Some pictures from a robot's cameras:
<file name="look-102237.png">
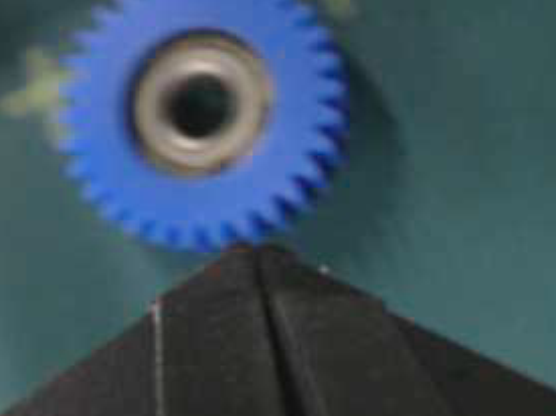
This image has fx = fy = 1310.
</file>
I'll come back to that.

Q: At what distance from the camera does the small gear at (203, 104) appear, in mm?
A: 290 millimetres.
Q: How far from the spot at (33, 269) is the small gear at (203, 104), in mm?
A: 54 millimetres.
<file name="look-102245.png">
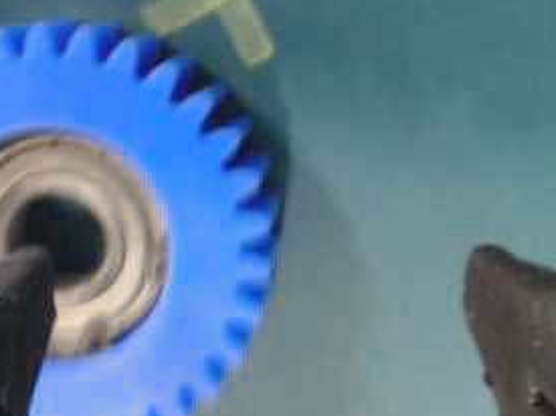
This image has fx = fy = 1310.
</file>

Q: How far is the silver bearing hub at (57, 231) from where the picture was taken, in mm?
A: 189 millimetres.
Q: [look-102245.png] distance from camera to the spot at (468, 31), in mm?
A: 190 millimetres.
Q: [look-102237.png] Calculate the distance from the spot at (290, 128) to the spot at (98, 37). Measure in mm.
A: 47 millimetres.
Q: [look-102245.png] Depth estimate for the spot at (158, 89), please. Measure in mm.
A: 176 millimetres.
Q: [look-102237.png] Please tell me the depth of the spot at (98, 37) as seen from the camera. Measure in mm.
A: 284 millimetres.
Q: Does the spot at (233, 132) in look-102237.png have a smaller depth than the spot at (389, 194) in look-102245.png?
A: No.
